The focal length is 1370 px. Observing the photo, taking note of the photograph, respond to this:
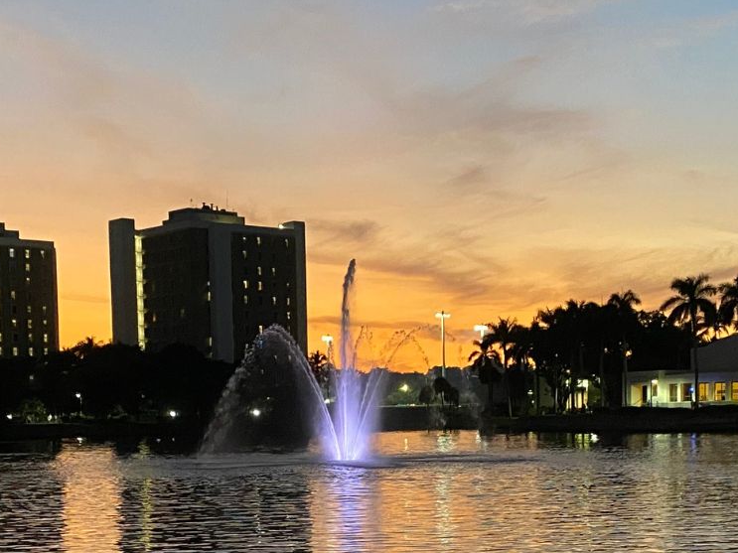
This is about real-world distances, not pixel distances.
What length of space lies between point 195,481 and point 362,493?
10.8m

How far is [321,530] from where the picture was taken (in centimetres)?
3021

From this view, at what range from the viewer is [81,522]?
34022mm

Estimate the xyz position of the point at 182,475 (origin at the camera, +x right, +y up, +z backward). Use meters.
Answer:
(-7.58, -8.10, -55.55)

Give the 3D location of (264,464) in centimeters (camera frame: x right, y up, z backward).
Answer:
(-480, -867, -6294)

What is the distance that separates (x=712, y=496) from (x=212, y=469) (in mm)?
26378

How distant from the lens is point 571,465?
196 feet

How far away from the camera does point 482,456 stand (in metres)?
70.3

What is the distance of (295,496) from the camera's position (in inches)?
1614

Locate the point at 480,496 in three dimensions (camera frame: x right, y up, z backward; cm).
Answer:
(331, -658, -4057)

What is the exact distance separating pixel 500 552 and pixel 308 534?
210 inches

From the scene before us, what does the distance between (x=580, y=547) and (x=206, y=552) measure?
7207mm

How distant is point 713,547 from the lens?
2573cm

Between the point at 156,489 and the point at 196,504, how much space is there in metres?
7.71

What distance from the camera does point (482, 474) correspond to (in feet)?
174

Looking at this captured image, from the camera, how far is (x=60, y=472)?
62700mm

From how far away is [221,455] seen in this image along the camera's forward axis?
7618 cm
